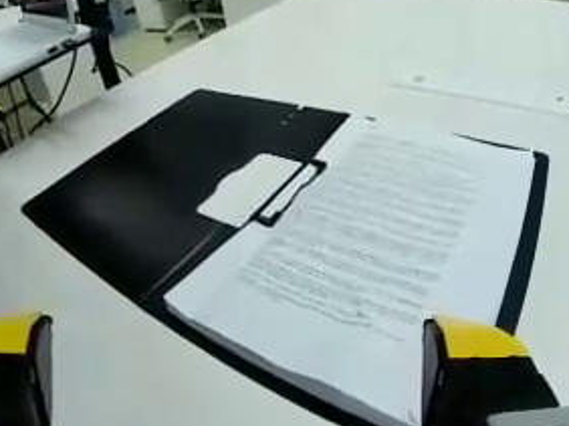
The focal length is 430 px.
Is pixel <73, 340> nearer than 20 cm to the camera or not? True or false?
False.
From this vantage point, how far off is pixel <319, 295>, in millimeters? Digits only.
294
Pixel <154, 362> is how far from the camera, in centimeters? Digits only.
27.4
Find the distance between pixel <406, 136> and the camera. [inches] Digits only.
16.8
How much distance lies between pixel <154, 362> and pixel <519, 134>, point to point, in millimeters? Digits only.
420
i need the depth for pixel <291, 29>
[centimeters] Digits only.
79.8
